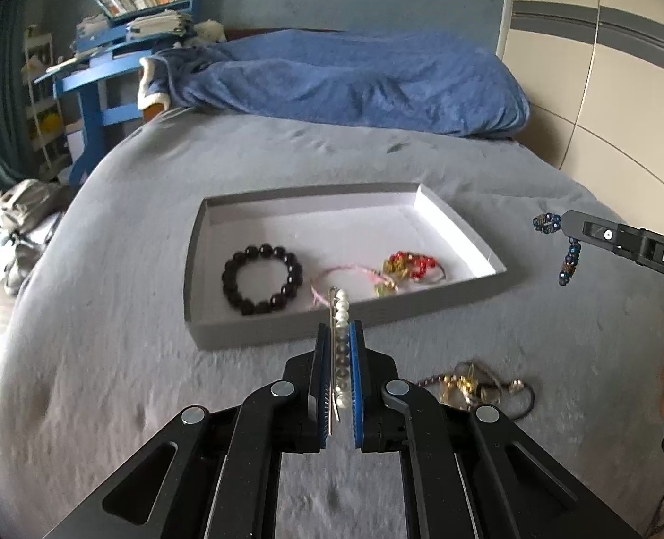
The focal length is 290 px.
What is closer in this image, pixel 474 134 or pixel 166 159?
pixel 166 159

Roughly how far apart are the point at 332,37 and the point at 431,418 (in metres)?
1.23

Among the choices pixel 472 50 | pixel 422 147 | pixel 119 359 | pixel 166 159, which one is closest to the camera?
pixel 119 359

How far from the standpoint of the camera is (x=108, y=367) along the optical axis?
0.17 meters

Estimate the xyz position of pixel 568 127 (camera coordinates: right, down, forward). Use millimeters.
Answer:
(1237, -740, 1005)

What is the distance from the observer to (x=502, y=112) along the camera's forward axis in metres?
0.76

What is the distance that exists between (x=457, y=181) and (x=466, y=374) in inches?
16.47

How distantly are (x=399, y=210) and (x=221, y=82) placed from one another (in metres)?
0.74

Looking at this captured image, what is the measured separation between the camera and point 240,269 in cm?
27.6

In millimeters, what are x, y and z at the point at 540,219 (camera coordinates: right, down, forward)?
(153, -36, 173)

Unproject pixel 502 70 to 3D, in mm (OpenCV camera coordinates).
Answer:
(636, -749, 762)

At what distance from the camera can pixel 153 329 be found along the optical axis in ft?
0.69

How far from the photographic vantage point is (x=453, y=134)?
828 mm

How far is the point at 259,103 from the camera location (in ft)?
2.54

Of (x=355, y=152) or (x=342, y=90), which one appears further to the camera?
(x=342, y=90)

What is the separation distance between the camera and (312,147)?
0.56m

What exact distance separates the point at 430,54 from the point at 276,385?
1195mm

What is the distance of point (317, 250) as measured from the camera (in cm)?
30.8

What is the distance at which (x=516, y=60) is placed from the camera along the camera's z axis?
1.23 m

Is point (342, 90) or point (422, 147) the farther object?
point (342, 90)

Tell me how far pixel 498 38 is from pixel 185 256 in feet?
7.32

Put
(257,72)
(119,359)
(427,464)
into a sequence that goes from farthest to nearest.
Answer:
(257,72)
(119,359)
(427,464)

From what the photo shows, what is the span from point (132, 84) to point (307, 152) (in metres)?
1.56
